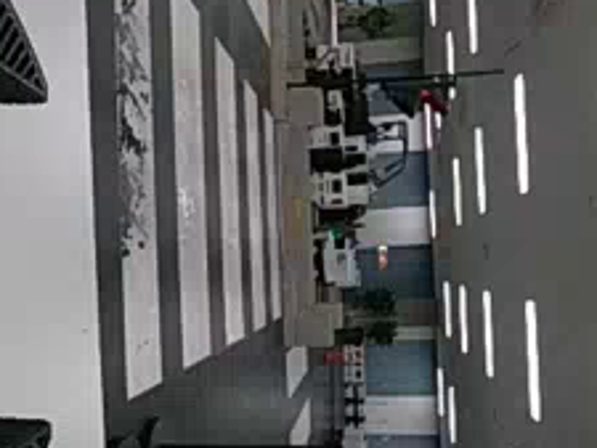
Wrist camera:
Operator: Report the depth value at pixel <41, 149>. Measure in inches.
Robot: 21.4 in
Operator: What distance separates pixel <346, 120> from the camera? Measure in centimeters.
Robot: 1017.4 cm
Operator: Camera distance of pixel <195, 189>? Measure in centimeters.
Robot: 355.0 cm
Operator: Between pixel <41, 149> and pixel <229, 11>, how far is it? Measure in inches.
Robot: 176.0 in
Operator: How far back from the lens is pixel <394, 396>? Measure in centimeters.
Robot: 1271.9 cm
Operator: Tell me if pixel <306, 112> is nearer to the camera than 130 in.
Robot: nope
